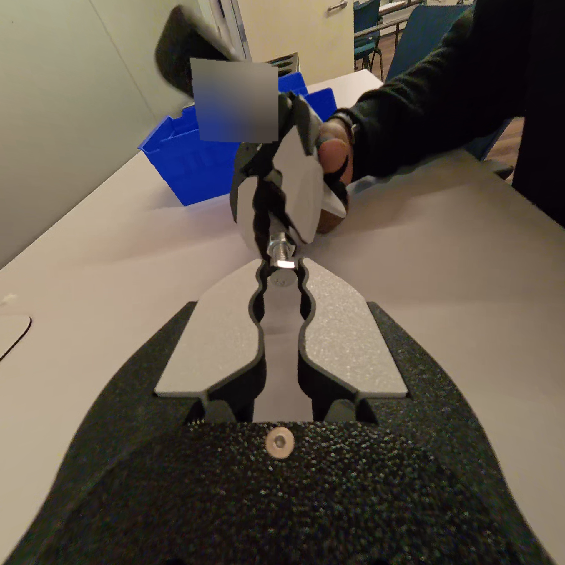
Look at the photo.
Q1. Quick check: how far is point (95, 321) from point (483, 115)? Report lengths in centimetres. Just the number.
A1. 50.9

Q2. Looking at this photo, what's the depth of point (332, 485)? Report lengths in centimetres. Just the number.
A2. 4.4

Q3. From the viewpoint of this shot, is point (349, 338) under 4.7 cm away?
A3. no

